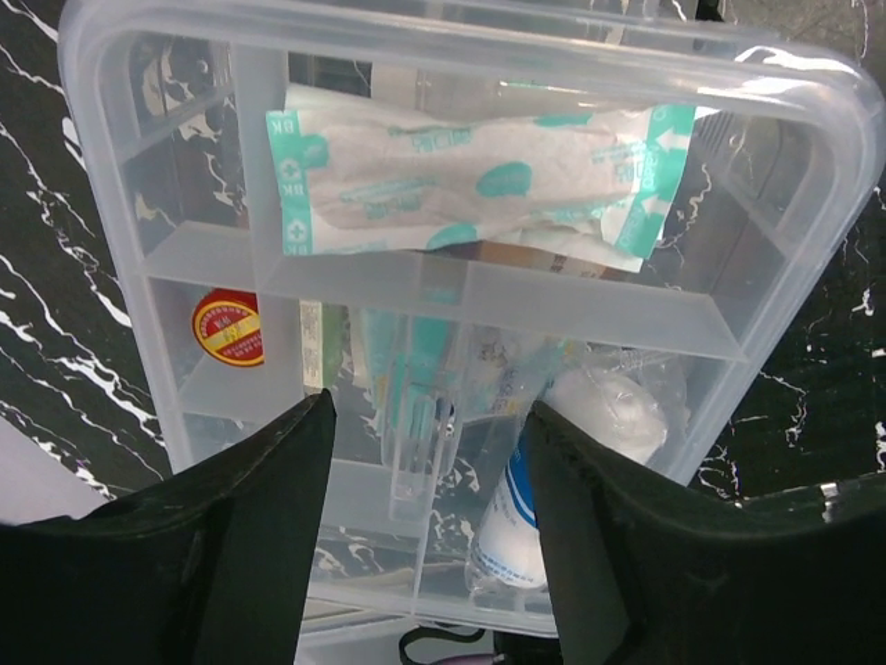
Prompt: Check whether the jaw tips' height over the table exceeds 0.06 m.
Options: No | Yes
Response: Yes

